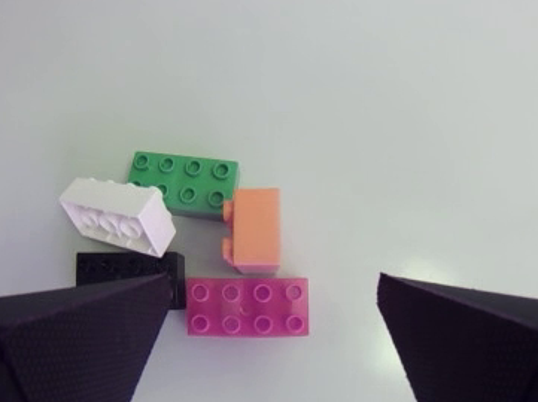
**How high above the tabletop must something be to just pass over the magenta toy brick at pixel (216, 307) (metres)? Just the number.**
0.02

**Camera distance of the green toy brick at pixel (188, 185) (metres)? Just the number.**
0.18

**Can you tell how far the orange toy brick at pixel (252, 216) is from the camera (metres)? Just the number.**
0.13

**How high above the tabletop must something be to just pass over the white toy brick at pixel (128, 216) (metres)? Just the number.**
0.05

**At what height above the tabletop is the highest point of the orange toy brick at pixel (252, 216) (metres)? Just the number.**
0.06

